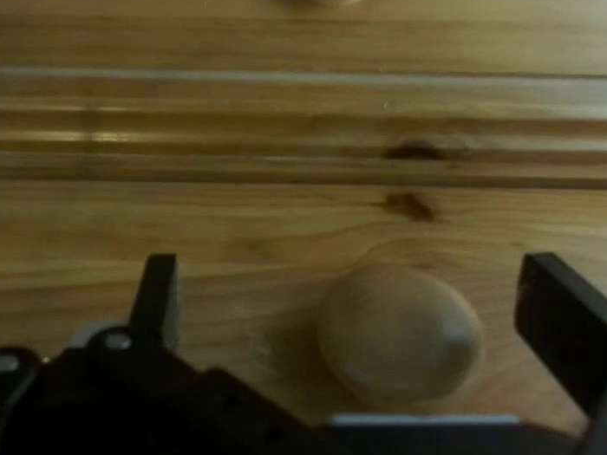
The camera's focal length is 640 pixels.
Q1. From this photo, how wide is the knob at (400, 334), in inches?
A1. 1.8

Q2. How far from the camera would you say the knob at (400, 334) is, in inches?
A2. 7.2

